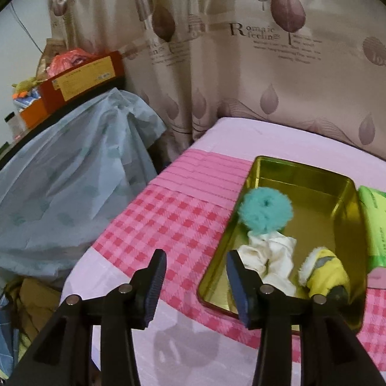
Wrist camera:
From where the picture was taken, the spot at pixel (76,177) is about 22.9 in away.
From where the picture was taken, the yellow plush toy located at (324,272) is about 5.5 in away.
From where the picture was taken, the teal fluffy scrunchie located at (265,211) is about 8.6 in away.
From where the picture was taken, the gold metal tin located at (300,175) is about 10.3 in away.
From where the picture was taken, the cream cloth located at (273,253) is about 6.6 in away.
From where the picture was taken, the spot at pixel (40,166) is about 17.5 in away.
